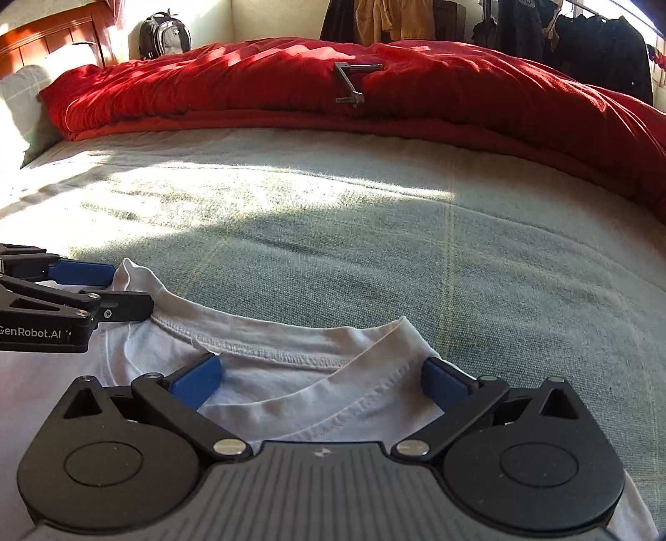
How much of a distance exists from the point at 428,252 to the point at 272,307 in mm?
108

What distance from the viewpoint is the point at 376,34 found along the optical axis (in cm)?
103.8

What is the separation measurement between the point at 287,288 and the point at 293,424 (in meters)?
0.09

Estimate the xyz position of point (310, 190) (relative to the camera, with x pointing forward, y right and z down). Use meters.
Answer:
(0.263, -0.011, -0.084)

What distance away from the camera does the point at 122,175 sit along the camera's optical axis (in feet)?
1.10

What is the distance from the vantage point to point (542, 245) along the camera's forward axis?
20.2cm

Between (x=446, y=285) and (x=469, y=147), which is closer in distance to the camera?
(x=446, y=285)

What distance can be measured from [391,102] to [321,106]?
0.10m

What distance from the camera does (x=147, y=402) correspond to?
0.07 meters

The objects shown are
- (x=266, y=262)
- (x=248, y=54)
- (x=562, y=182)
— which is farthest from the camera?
(x=248, y=54)

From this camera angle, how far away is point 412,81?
333 millimetres

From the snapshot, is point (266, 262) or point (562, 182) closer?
point (266, 262)

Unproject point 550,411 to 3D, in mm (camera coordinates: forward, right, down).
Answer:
(68, 68, 37)

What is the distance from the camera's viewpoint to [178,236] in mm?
227

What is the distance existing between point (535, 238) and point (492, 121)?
0.22m

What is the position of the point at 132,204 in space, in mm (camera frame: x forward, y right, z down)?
(275, -200, -86)

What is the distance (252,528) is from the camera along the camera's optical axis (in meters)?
0.04

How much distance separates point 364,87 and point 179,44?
4.907 ft

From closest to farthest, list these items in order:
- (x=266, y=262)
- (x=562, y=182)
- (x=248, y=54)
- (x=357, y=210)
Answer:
(x=266, y=262), (x=357, y=210), (x=562, y=182), (x=248, y=54)

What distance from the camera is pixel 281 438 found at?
0.11 metres

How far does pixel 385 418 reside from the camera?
0.388ft

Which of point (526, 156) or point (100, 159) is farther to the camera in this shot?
point (100, 159)

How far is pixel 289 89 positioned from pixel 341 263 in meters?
0.35
